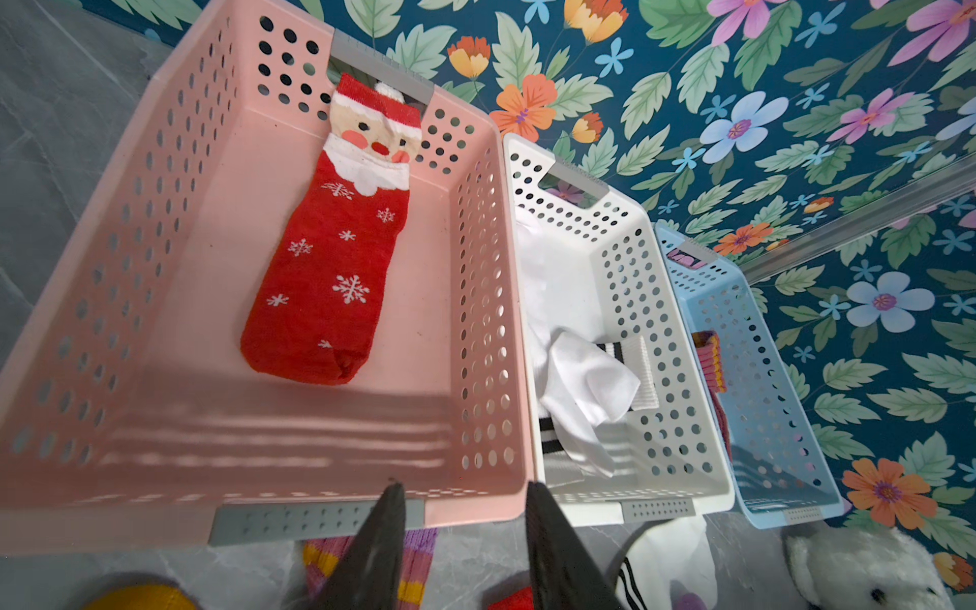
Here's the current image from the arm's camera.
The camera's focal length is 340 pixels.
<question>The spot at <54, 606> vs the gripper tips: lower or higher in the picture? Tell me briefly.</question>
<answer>In the picture, the spot at <54, 606> appears lower than the gripper tips.</answer>
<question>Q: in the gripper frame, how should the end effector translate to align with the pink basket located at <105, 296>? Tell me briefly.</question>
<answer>15.6 cm left and 2.7 cm up, roughly.</answer>
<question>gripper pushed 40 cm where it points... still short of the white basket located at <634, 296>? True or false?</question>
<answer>False</answer>
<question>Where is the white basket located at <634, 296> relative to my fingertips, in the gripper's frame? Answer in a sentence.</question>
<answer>The gripper should go 18.8 cm right, 7.9 cm down and 29.4 cm forward.</answer>
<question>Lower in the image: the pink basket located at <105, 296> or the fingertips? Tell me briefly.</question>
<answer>In the image, the fingertips appear lower than the pink basket located at <105, 296>.</answer>
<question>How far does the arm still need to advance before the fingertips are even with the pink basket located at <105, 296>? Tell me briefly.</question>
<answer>Looks like 6.9 cm.</answer>
